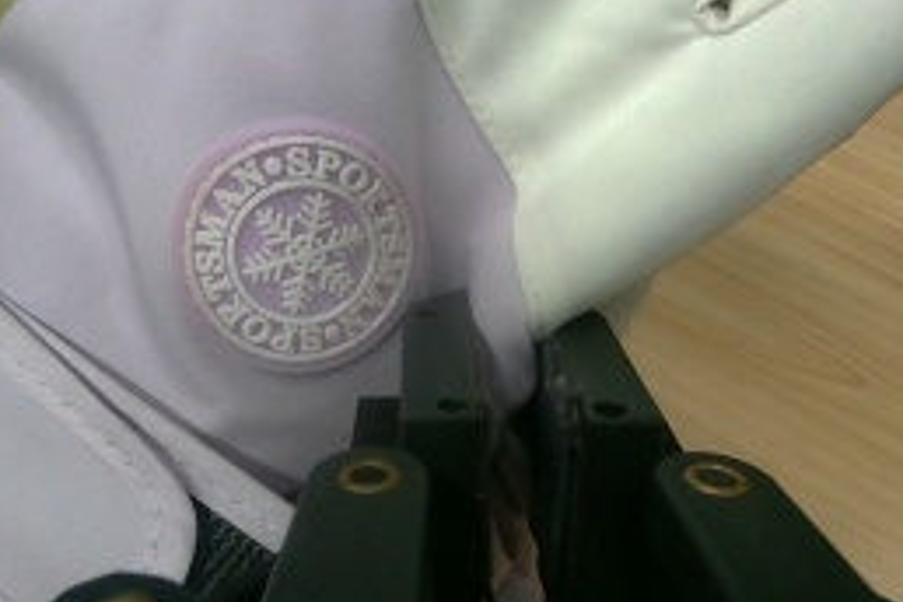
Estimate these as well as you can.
**Question:** Suppose a sheet of paper hides the photo's left half. Would most of the snowflake badge at pixel (292,225) be hidden?
**Answer:** yes

**Question:** If a crop mistakenly cut the snowflake badge at pixel (292,225) out of the photo, which half was removed, right or left?
**Answer:** left

